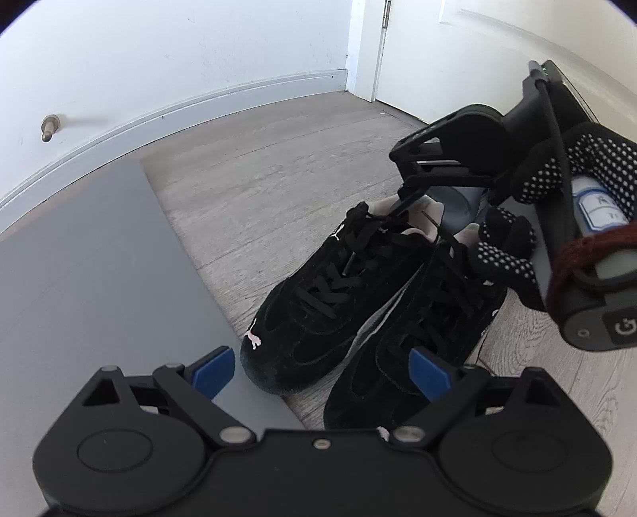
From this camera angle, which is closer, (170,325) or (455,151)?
(455,151)

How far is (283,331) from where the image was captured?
227mm

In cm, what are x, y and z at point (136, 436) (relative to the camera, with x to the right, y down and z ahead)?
(-4.4, 3.6, 5.1)

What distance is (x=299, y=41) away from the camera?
54.1 centimetres

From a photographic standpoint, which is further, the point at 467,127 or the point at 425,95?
the point at 425,95

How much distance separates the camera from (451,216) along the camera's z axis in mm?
370

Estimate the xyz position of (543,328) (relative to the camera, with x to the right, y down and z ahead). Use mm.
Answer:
(285, 65, 308)

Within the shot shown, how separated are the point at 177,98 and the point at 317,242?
0.46 m

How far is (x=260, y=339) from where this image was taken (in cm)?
22.8

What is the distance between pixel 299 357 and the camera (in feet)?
0.73

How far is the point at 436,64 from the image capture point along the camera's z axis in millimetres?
484

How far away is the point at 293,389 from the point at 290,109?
23.85 inches

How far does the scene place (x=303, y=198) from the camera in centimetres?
40.3

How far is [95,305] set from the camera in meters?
0.27

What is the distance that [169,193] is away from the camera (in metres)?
0.40

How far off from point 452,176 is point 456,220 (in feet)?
0.69

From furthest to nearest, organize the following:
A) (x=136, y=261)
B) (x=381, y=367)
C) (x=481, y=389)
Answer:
(x=136, y=261)
(x=381, y=367)
(x=481, y=389)

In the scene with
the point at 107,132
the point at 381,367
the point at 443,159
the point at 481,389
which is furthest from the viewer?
the point at 107,132

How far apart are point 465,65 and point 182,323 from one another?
0.66 m

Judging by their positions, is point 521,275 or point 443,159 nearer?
point 521,275

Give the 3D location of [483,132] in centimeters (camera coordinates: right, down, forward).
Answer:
(9.4, -8.7, 14.2)

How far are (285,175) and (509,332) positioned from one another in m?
0.38

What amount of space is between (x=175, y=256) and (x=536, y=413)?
0.36 metres
